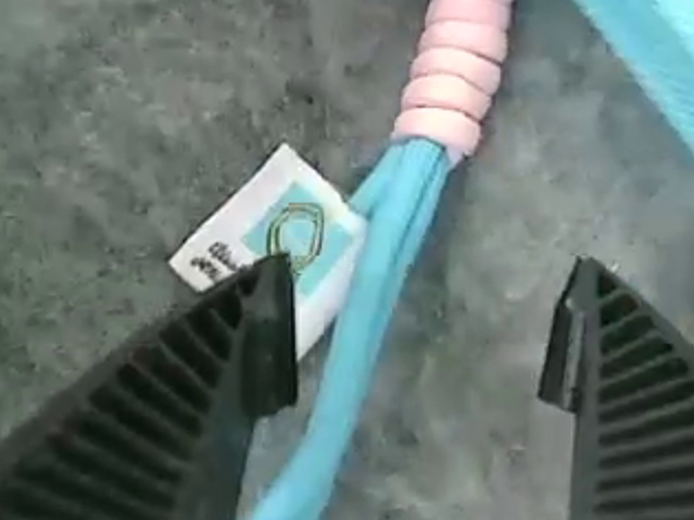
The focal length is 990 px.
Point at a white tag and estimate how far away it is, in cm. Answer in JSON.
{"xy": [287, 208], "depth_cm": 17.3}
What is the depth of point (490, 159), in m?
0.176
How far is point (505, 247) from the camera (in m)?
0.177
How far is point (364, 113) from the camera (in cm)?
17.5
